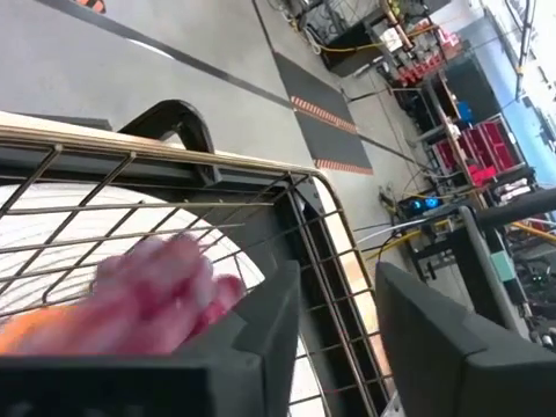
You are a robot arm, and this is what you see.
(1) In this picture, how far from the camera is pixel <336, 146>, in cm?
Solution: 318.7
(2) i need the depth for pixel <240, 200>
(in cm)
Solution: 38.7
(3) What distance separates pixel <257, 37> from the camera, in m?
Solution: 2.807
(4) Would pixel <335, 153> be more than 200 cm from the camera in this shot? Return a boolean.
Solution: true
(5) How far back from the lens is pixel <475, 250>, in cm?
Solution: 76.9
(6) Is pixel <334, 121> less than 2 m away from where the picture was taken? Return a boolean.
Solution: false
